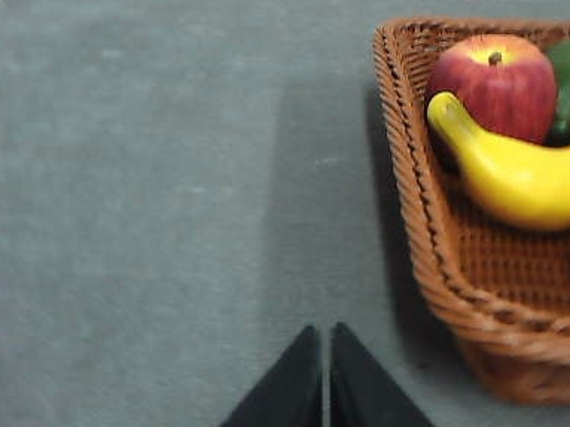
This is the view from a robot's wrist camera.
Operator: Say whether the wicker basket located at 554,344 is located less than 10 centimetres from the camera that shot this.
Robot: no
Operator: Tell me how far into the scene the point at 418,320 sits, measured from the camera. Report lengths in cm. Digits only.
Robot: 29.4
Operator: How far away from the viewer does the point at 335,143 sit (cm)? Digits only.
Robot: 42.0
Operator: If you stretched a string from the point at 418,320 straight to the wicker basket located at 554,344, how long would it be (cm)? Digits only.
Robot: 9.3
